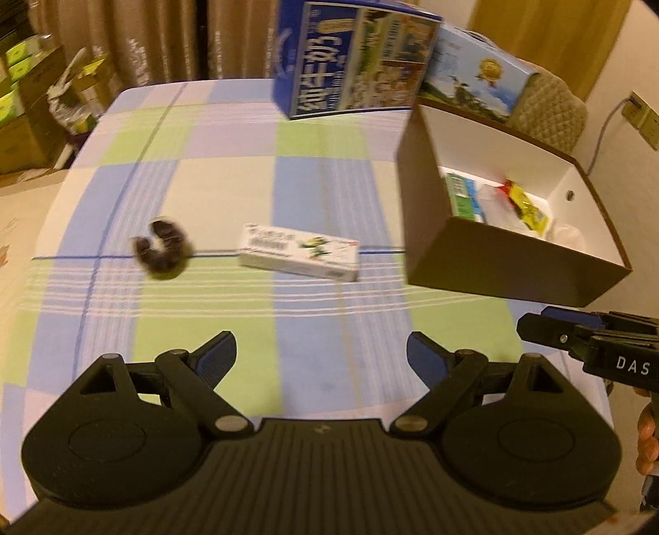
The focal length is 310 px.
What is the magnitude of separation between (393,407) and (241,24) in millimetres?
1559

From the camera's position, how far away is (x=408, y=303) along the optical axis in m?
0.33

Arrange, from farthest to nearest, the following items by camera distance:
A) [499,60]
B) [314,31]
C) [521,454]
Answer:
[499,60] > [314,31] > [521,454]

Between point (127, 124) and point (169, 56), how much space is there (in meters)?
1.08

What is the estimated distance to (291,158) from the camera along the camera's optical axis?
1.437 feet

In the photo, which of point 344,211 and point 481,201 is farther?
point 481,201

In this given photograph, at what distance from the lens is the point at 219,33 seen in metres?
1.09

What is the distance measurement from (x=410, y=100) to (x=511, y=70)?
231 millimetres

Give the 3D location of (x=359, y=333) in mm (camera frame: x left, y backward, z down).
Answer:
(-38, -307, 74)

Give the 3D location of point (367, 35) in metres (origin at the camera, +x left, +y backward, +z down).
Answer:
(-0.073, -0.397, -0.368)

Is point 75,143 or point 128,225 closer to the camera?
point 128,225

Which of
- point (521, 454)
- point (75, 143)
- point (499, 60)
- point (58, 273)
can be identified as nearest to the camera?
point (521, 454)

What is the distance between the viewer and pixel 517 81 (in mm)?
411

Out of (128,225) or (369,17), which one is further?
(369,17)

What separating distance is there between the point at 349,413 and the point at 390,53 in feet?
1.81

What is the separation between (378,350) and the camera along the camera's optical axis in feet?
0.98

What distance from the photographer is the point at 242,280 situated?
0.32 m

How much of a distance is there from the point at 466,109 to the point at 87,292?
713 mm

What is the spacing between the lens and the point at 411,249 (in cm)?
34.3

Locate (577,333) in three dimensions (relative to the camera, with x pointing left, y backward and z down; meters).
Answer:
(-0.152, -0.133, 0.044)

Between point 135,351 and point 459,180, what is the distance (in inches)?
17.41

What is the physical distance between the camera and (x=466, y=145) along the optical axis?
438 mm

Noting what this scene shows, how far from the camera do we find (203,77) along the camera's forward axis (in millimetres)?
1278
